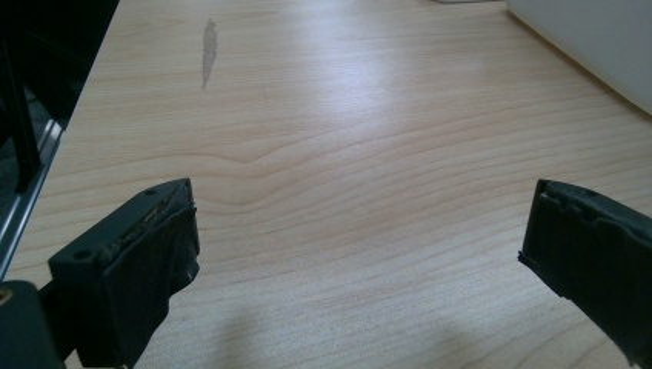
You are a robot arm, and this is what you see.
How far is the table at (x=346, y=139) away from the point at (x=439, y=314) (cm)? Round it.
9 cm
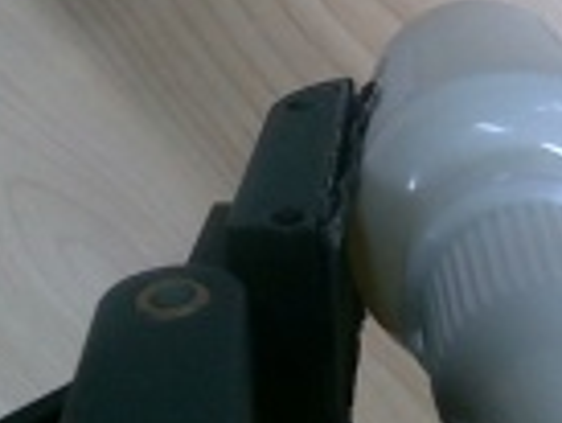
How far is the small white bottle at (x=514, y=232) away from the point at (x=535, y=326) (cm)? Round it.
1 cm
